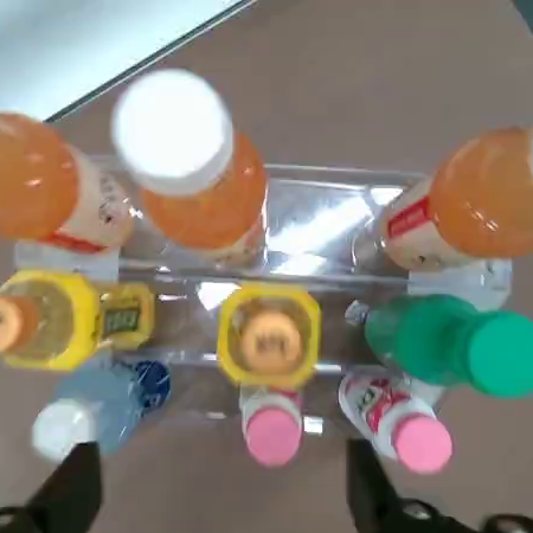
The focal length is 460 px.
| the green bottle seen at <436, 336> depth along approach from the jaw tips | 13.6 centimetres |
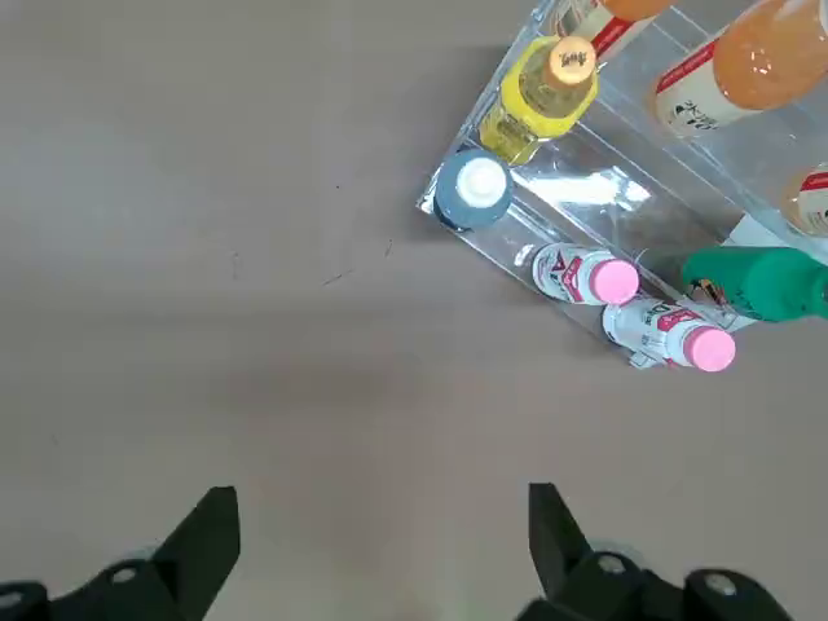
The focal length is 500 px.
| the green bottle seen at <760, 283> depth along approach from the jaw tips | 26.6 centimetres |
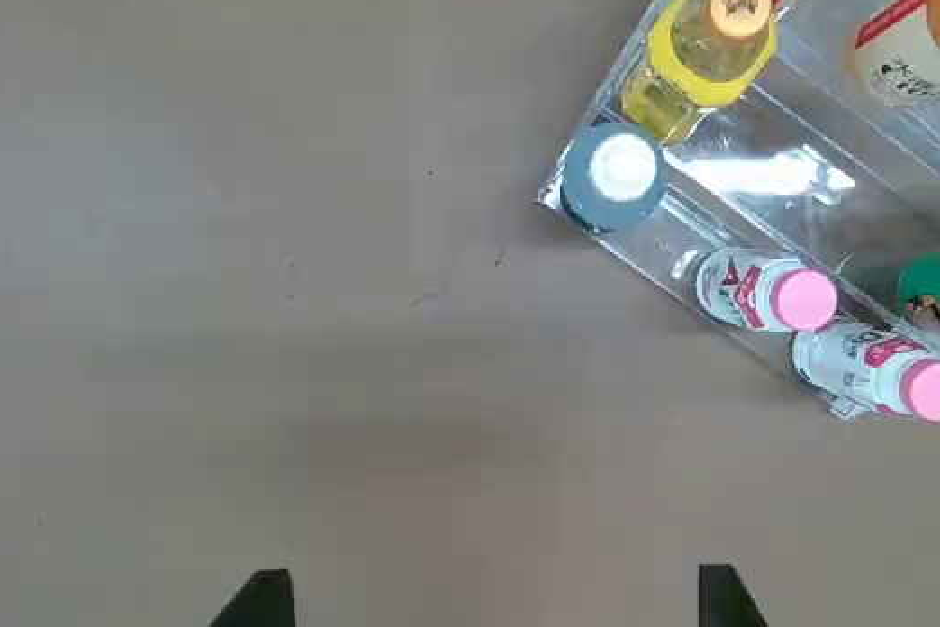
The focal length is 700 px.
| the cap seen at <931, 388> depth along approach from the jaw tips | 29.8 centimetres |
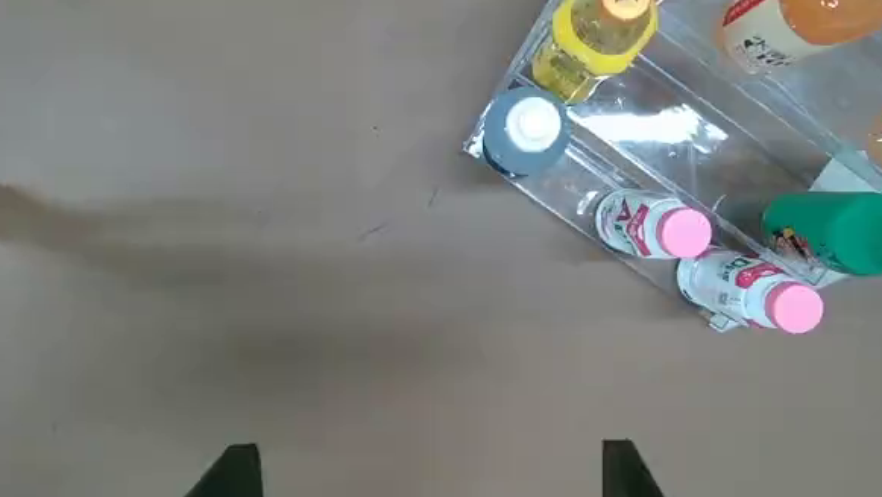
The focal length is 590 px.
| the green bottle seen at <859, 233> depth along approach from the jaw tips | 27.6 centimetres |
